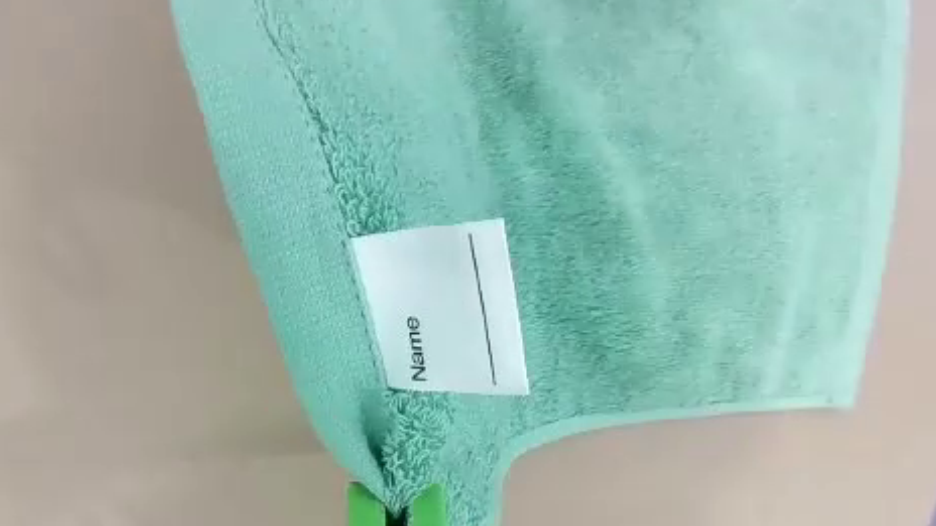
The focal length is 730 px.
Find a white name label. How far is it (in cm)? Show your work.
Position in the image: (440, 309)
Edges: (371, 325), (515, 304)
Apparent span = √((515 - 371)² + (325 - 304)²) = 146 px
Physical span ≈ 2.9 cm
Depth = focal length × physical span / apparent span = 730 × 2.9 / 146 = 14.5 cm
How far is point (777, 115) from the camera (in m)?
0.250
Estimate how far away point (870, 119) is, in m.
0.260
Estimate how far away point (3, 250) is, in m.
0.226
